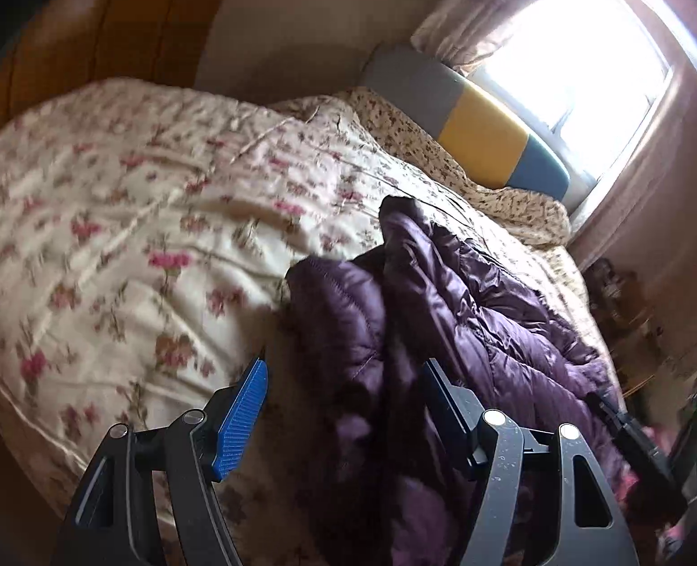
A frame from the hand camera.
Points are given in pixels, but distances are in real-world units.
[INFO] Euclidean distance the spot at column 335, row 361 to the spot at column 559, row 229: 141.6 cm
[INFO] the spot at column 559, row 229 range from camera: 104.4 cm
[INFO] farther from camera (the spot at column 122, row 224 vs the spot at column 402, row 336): the spot at column 122, row 224
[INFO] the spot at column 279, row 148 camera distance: 32.9 cm
